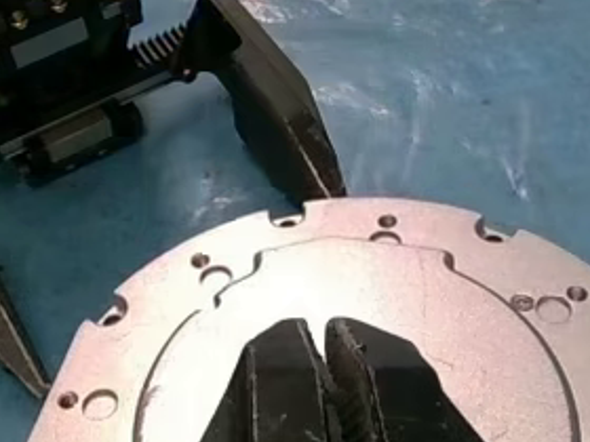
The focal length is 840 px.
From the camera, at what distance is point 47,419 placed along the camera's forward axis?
0.384 feet

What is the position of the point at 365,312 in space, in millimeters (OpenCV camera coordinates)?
(10, 14, 126)

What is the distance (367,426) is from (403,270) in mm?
60

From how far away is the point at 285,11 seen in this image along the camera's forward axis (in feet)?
0.939

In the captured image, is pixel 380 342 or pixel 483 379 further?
pixel 483 379

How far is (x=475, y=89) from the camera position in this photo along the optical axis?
239mm

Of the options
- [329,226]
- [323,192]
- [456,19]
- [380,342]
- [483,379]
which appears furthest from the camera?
[456,19]

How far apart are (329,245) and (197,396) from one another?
37mm

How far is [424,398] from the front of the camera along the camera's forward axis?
0.077 m

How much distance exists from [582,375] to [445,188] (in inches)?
3.72

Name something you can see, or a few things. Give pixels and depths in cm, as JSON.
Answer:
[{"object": "lid", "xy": [555, 422], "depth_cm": 11.0}]

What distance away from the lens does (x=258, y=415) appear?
7.3 centimetres

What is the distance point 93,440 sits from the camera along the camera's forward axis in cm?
11.4

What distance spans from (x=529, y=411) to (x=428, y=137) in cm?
12.3

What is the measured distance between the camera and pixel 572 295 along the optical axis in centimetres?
13.2

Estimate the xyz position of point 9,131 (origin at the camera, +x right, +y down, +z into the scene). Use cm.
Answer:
(-7.6, -2.4, 21.7)

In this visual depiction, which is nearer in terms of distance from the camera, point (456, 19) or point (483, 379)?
point (483, 379)

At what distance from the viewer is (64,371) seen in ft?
0.406
